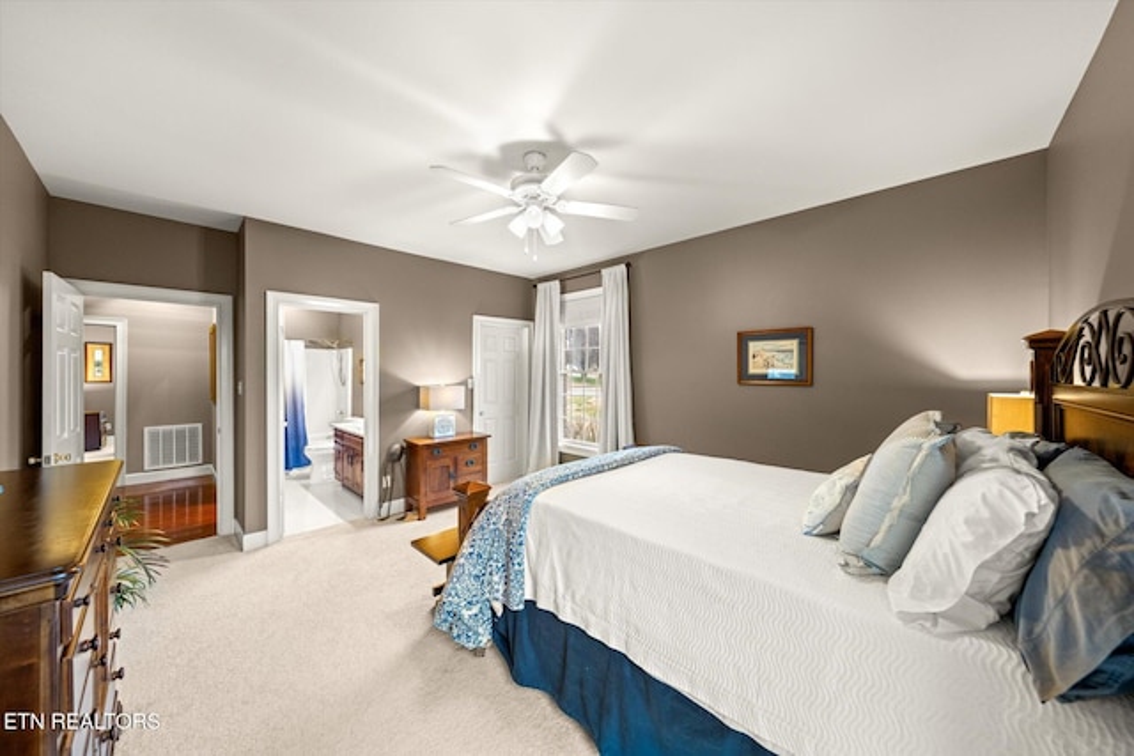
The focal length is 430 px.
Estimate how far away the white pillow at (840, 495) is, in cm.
158.1
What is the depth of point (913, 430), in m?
1.688
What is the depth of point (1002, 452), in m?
1.343
